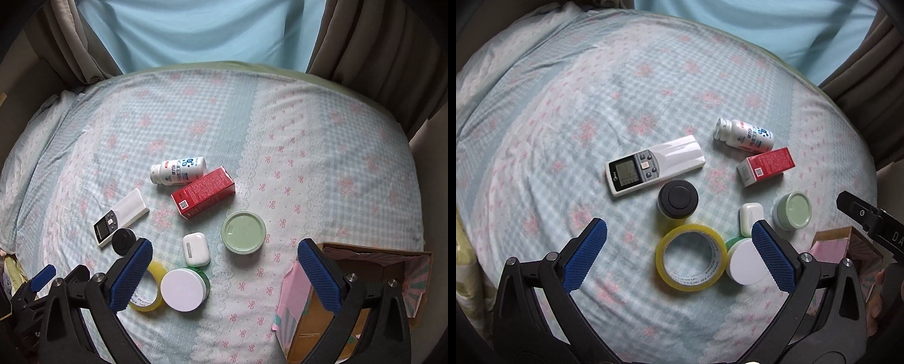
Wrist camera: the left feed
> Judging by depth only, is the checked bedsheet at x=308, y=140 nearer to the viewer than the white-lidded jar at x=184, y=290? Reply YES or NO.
NO
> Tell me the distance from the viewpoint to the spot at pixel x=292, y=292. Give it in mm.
214 millimetres
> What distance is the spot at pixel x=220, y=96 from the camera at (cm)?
42.2 centimetres
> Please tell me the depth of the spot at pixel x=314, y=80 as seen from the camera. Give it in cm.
42.3 centimetres
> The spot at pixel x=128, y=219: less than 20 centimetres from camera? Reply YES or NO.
NO
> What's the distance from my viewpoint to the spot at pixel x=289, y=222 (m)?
0.290 metres
